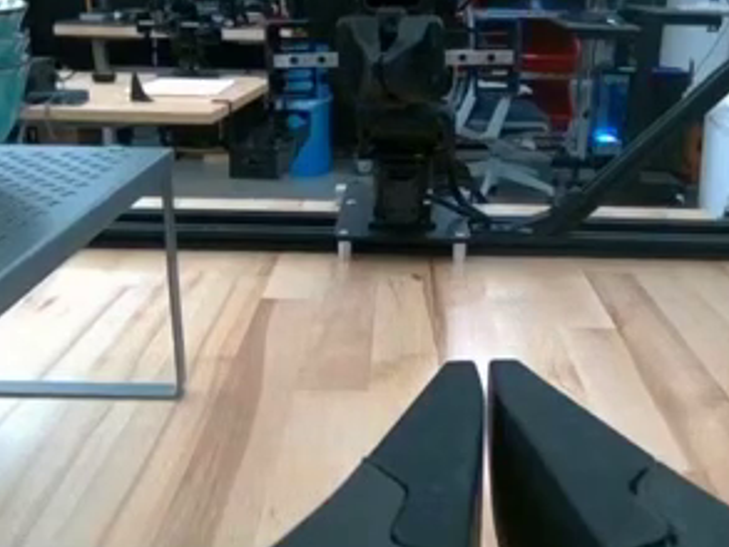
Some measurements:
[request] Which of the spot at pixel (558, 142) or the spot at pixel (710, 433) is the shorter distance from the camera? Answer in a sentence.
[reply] The spot at pixel (710, 433) is closest.
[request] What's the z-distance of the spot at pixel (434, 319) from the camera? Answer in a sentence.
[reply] It's roughly 62.3 cm from the lens.
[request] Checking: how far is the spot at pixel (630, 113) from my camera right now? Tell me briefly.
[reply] 442.9 cm, roughly.
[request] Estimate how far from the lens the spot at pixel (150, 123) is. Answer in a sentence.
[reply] The spot at pixel (150, 123) sits about 205.8 cm away.
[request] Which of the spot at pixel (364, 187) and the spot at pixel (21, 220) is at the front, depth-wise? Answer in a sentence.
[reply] The spot at pixel (21, 220) sits closer.
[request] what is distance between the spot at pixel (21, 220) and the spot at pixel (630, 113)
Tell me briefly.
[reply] Somewhere around 450.1 cm.
